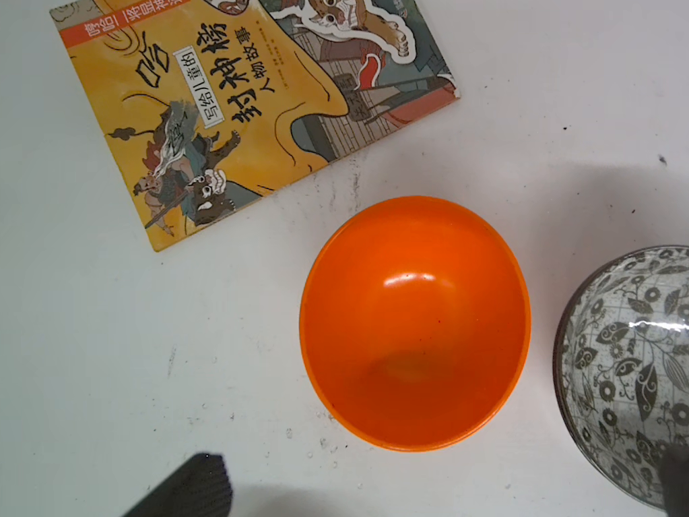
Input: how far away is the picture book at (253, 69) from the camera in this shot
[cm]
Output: That's 33.2 cm.
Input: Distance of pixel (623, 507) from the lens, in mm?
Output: It's roughly 256 mm from the lens.
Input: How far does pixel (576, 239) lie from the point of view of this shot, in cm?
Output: Around 27.8 cm.
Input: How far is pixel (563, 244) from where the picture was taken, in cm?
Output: Roughly 28.0 cm from the viewpoint.
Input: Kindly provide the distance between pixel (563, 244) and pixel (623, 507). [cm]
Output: 15.2 cm or so.
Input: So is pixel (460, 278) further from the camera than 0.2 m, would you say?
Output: yes
